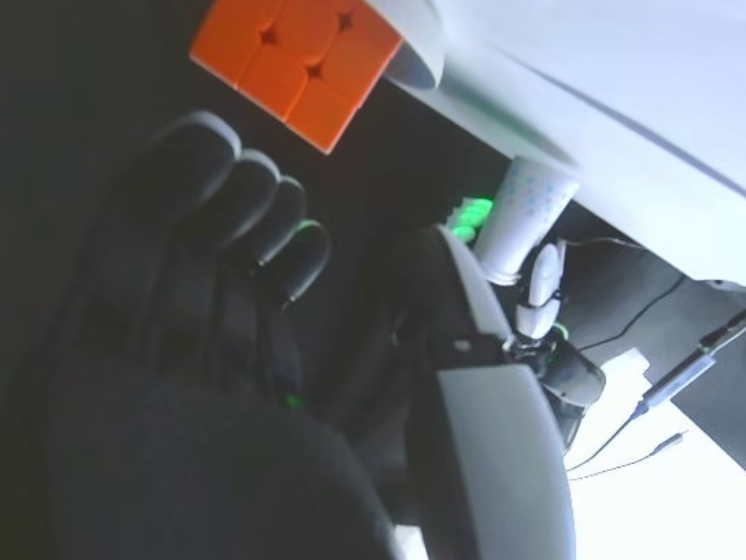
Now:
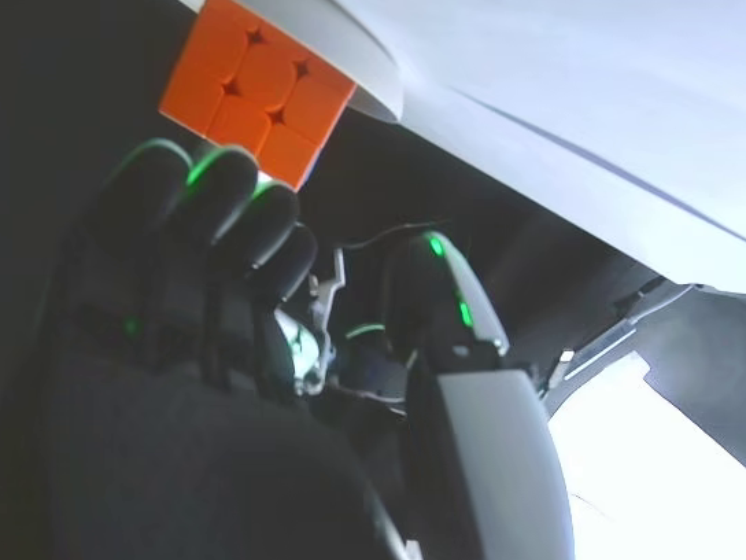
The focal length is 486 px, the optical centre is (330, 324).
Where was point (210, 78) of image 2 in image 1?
[247, 24]
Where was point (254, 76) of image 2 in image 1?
[293, 24]
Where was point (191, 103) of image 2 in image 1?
[225, 50]
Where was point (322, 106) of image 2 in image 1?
[363, 61]
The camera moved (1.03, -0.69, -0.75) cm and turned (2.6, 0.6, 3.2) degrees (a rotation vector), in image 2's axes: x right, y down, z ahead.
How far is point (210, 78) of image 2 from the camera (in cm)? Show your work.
Same point in image 1: (247, 24)
Lens distortion: too large to triangulate
Depth by eye ~ 23.1 cm
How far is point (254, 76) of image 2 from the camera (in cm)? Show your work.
Same point in image 1: (293, 24)
Lens distortion: too large to triangulate
Depth by eye ~ 23.1 cm
